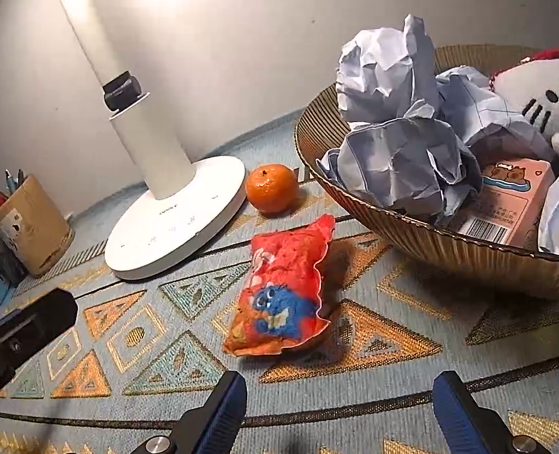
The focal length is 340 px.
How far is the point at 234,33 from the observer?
0.30 m

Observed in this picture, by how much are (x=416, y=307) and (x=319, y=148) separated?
102mm

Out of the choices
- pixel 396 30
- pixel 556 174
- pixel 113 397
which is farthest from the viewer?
pixel 113 397

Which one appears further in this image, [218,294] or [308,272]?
[218,294]

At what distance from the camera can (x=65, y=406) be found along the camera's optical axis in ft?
0.63

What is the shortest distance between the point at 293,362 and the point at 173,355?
0.08 meters

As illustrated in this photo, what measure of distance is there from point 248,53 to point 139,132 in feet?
0.43

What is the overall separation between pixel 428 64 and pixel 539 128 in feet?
0.19

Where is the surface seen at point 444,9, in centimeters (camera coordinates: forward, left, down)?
(25.7, -14.7, -22.9)

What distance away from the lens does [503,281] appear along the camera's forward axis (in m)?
0.09

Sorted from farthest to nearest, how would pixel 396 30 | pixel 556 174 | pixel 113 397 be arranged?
pixel 113 397 → pixel 396 30 → pixel 556 174

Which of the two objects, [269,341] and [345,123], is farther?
[345,123]

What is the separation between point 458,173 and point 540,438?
0.11m

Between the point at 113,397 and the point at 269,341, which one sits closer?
the point at 269,341

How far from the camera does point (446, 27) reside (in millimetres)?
268

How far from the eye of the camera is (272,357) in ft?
0.53

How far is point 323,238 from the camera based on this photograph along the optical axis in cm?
18.9

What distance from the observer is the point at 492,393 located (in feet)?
0.34

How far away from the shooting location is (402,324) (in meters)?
0.15

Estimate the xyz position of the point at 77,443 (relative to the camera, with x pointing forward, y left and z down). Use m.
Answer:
(0.163, 0.147, 0.133)

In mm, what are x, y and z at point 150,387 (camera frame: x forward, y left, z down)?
(176, 81, 91)

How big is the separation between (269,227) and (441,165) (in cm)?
15.4

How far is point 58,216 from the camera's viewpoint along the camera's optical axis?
41.4 cm
